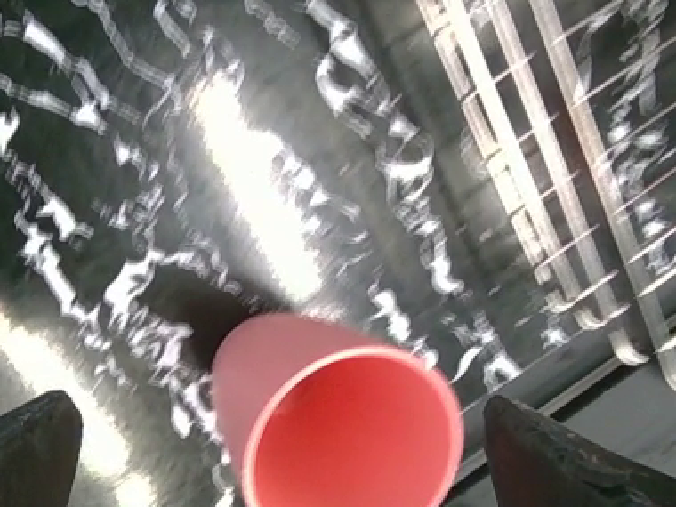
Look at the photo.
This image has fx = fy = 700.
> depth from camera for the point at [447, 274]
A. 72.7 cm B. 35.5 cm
B
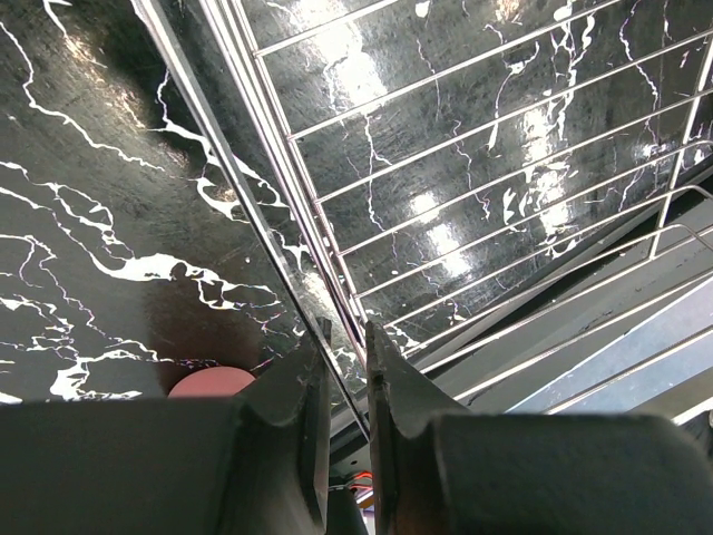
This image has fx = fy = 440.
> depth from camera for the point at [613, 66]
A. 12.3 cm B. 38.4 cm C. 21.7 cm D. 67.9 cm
C
